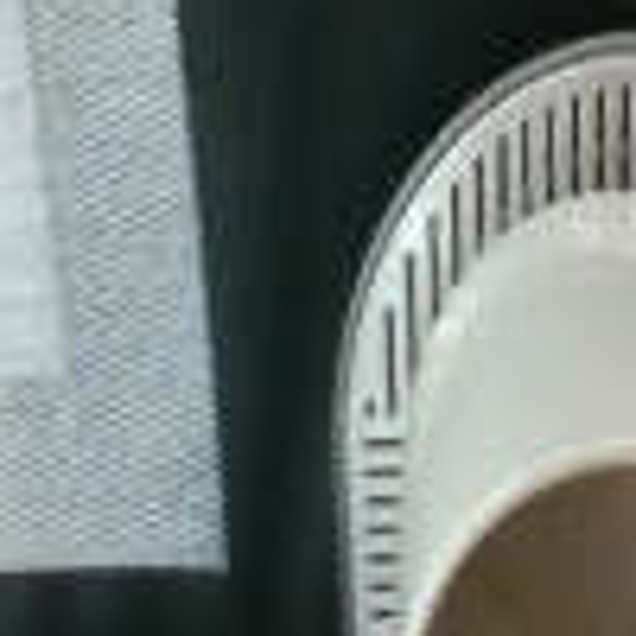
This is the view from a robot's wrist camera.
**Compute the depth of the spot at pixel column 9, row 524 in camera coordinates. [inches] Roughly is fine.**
From where the picture was taken, the spot at pixel column 9, row 524 is about 17 in away.

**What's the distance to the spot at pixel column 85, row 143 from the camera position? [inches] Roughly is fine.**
The camera is separated from the spot at pixel column 85, row 143 by 16 in.

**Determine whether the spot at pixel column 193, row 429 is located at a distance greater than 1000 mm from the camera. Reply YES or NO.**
NO

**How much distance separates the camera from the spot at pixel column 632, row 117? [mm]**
From where the picture was taken, the spot at pixel column 632, row 117 is about 364 mm away.

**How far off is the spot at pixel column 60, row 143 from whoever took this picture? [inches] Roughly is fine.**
The spot at pixel column 60, row 143 has a depth from the camera of 16 in.

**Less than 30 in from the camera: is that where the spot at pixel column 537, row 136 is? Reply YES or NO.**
YES

